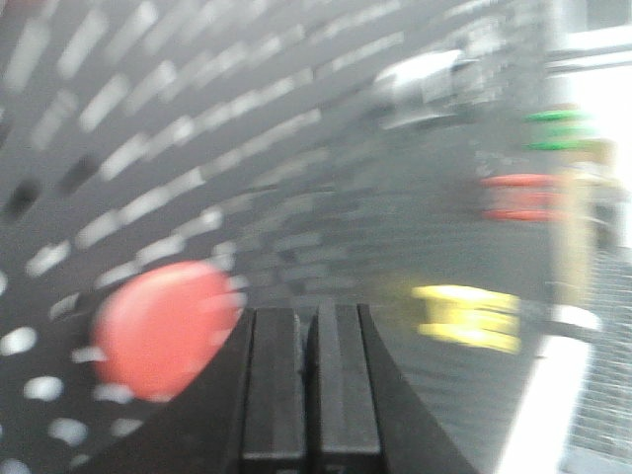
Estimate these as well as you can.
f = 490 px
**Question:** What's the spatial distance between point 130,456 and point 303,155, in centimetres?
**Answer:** That's roughly 18.3 cm.

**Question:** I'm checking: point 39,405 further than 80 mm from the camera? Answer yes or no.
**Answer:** yes

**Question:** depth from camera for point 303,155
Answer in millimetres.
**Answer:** About 234 mm from the camera.

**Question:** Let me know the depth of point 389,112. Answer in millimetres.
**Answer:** 295 mm, roughly.

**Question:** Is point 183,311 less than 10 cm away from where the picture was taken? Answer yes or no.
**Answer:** no

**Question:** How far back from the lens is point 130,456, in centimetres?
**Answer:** Approximately 6.2 cm.

